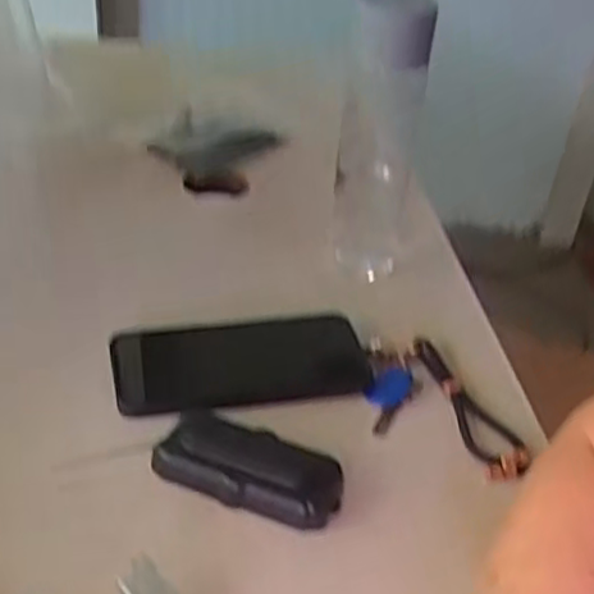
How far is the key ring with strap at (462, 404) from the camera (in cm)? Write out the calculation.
Endpoints: (373, 343), (499, 480)
True span ≈ 12.0 cm
Apparent span = √((499 - 373)² + (480 - 343)²) = 186 px
Focal length ≈ 860 px
Distance from the camera = focal length × true span / apparent span = 860 × 12.0 / 186 = 55.5 cm
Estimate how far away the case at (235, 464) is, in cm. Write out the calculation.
Endpoints: (158, 443), (342, 503)
True span ≈ 11.3 cm
Apparent span = √((342 - 158)² + (503 - 443)²) = 194 px
Distance from the camera = focal length × true span / apparent span = 860 × 11.3 / 194 = 50.1 cm
